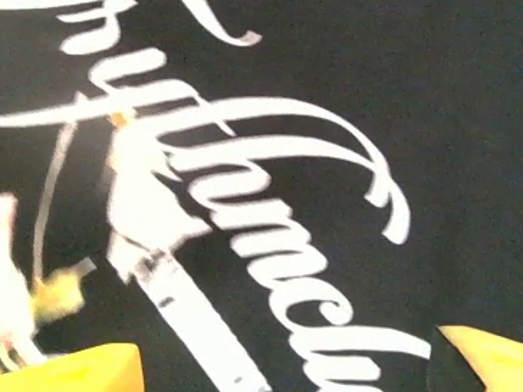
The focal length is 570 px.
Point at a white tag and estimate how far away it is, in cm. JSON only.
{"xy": [161, 276], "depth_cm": 15.0}
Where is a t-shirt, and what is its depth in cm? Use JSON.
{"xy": [349, 82], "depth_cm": 15.9}
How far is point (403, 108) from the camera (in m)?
0.161
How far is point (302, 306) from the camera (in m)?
0.154
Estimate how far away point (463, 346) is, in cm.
8.3
